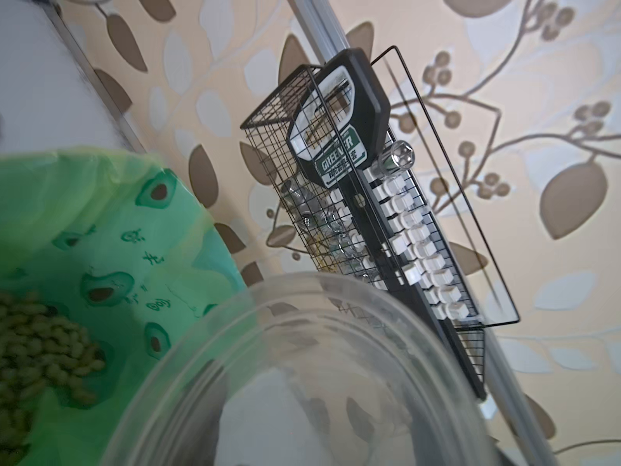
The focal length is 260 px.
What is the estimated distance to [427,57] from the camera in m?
0.313

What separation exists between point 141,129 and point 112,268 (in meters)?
0.321

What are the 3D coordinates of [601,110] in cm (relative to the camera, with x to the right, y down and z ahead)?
(30.6, -12.0, 26.9)

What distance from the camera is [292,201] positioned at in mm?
269

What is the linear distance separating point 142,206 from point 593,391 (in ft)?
2.106

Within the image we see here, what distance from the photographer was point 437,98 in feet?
1.062

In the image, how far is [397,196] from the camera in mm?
217

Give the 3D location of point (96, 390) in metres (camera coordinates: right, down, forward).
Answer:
(-0.271, 0.185, 0.334)

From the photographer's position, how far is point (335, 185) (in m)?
0.265

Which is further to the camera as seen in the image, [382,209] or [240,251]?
[240,251]

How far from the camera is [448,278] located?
213 millimetres

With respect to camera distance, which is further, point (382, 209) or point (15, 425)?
point (15, 425)

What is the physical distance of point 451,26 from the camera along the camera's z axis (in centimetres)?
29.4

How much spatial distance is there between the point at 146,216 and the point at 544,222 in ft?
1.539

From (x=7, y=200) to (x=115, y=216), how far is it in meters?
0.094

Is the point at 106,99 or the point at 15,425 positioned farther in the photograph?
the point at 106,99

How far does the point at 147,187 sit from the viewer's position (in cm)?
25.3

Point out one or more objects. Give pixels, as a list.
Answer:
- lidless clear jar (337, 342)
